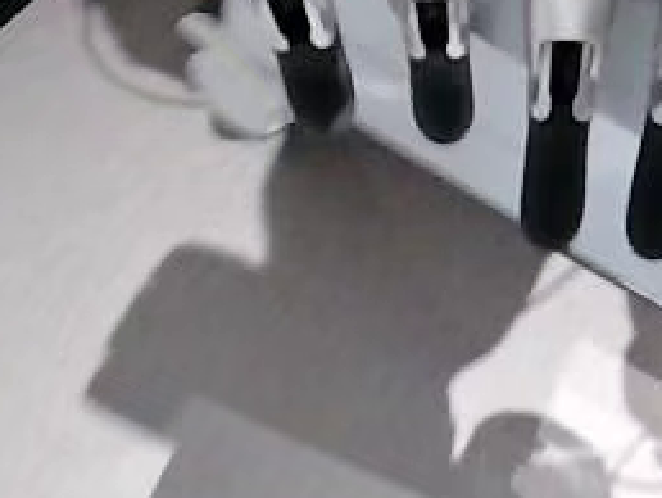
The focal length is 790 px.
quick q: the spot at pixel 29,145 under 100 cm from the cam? yep
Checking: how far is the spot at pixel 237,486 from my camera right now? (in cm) 59.2 cm
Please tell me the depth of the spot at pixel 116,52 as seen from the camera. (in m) 0.723 m
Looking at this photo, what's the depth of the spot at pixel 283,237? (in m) 0.680 m
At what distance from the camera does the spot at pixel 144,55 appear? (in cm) 72.6 cm
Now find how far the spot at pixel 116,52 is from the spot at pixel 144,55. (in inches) 0.8 in
